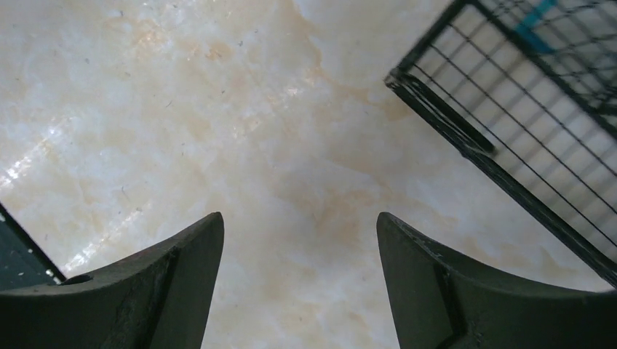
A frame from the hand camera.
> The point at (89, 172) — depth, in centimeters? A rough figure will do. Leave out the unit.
22
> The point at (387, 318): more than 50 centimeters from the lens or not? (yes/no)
no
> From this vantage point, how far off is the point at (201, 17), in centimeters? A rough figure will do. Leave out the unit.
19
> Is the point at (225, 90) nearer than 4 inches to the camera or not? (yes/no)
no
